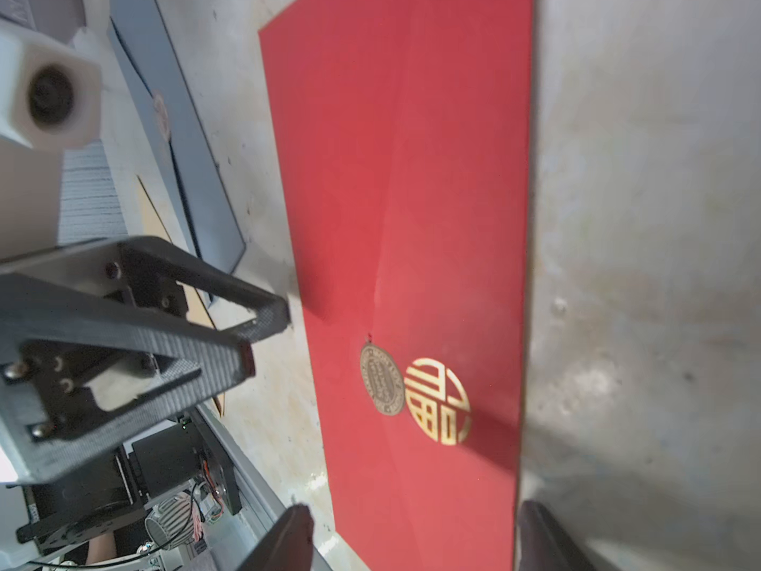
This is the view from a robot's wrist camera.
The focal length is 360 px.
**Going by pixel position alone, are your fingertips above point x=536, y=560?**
Yes.

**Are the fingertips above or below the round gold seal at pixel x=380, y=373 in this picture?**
Below.

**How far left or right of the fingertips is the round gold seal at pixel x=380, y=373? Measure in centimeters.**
Left: 1.4cm.

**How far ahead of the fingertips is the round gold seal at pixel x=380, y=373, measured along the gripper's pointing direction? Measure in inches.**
About 1.5in.

